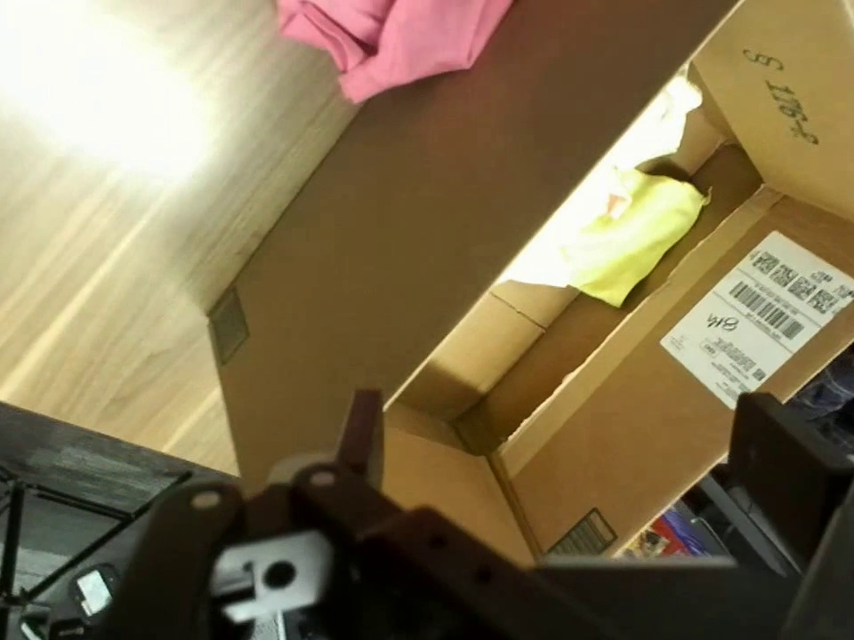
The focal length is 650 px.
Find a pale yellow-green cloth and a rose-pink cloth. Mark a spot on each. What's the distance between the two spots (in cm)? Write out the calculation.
Pale yellow-green cloth: pixel (614, 252), depth ≈ 69.9 cm
Rose-pink cloth: pixel (396, 41), depth ≈ 42.4 cm
Difference across the image ≈ 24.1 cm
Depth difference = 69.9 − 42.4 = 27.5 cm
Distance = √(difference across the image² + depth difference²) = √(24.1² + 27.5²) = 36.6 cm
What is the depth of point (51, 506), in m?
1.720
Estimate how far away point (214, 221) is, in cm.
56.5
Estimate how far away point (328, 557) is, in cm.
11.1
